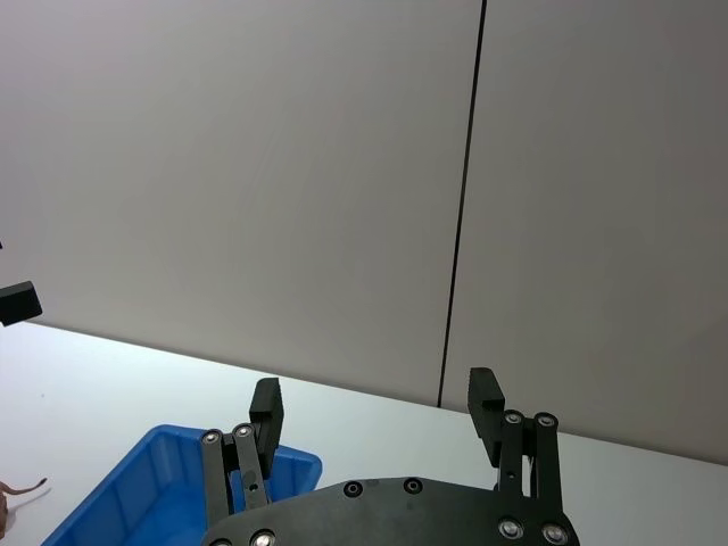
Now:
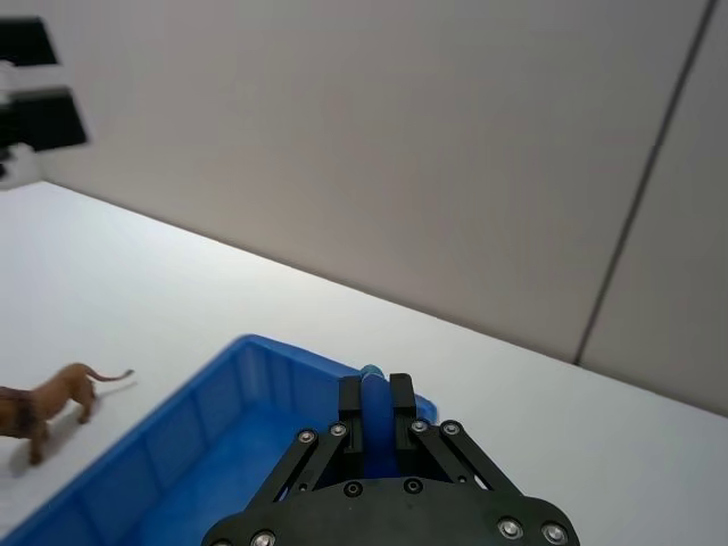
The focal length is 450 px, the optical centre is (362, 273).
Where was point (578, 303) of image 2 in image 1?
[428, 358]
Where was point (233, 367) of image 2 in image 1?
[148, 457]
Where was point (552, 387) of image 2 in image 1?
[418, 428]
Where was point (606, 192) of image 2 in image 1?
[430, 275]
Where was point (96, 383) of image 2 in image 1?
[8, 498]
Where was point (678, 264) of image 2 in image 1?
[487, 321]
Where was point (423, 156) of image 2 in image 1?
[296, 257]
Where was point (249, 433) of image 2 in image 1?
[167, 514]
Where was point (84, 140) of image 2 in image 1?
[40, 312]
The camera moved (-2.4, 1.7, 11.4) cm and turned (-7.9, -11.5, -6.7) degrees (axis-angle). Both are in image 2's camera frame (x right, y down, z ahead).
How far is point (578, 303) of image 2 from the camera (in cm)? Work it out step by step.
Match in image 1: (428, 358)
Lens distortion: small
Without the rotation = (428, 358) rotated by (7.9, 11.5, 6.7) degrees = (515, 310)
Disparity in x = 515 - 578 = -63 px
Pixels from centre = 515 - 362 = 153 px
Depth = (focal length * move right - pixels from centre * move ahead) / disparity = (450 * (-2.4) - 153 * 11.4) / (-63) = (-1080 - 1744.2) / (-63) = -2824.2 / (-63) = 44.8 cm
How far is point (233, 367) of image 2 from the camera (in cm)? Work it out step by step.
Match in image 1: (148, 457)
Lens distortion: small
Without the rotation = (148, 457) rotated by (7.9, 11.5, 6.7) degrees = (242, 360)
Disparity in x = 242 - 233 = 9 px, too small to triangulate
Depth by eye ≈ 37.3 cm
